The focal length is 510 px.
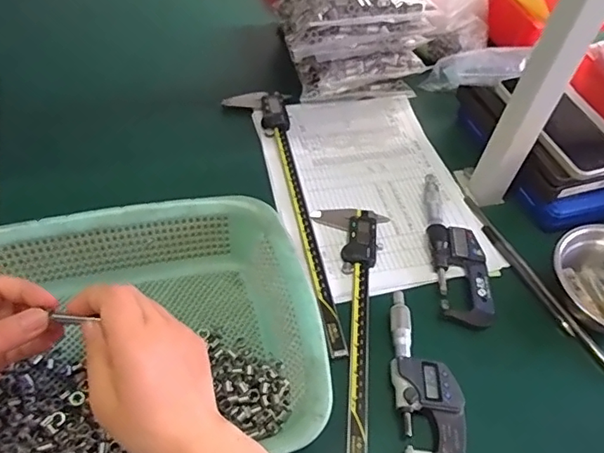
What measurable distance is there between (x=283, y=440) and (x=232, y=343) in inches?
4.79

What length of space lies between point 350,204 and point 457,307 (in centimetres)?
16.4

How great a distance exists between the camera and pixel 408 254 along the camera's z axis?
539 millimetres

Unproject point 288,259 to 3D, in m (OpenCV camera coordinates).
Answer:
(-0.012, 0.028, 0.427)

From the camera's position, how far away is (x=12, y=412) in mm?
379

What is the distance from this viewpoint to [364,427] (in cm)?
41.8

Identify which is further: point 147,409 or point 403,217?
point 403,217

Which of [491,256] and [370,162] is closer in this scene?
[491,256]

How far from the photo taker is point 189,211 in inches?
17.59

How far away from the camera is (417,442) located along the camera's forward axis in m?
0.42

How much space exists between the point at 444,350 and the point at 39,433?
38.9cm

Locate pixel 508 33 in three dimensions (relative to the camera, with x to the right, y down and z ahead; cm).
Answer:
(32.2, -30.1, 81.6)

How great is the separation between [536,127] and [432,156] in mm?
149

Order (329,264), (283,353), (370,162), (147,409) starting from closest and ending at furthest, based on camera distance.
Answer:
1. (147,409)
2. (283,353)
3. (329,264)
4. (370,162)

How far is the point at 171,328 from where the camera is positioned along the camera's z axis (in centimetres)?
32.1

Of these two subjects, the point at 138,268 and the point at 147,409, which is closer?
the point at 147,409

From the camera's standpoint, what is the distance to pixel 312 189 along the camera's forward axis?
0.59 meters

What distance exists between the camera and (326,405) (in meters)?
0.36

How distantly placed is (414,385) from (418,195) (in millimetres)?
239

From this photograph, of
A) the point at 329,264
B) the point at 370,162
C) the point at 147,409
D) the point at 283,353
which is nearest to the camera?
the point at 147,409

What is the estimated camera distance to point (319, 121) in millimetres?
677

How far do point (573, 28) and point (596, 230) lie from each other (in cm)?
19.6

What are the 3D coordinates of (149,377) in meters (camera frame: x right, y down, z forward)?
(-0.092, 0.091, 0.302)
